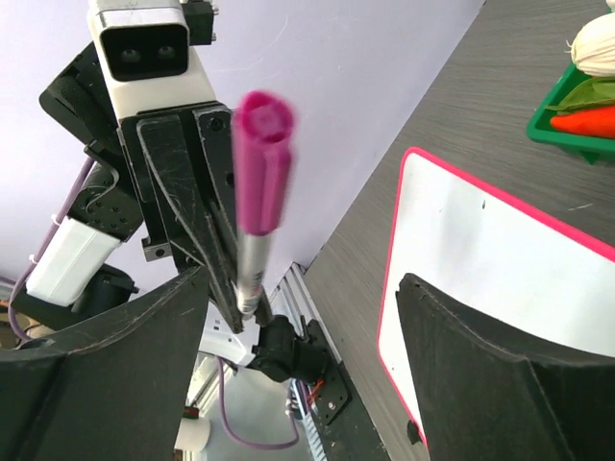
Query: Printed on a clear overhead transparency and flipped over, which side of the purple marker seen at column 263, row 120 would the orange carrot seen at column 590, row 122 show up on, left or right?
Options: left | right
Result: left
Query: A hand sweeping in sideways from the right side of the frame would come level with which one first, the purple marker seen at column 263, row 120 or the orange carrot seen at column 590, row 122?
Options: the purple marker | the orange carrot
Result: the orange carrot
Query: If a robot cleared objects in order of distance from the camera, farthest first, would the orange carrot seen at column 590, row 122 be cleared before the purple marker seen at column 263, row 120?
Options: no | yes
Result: yes
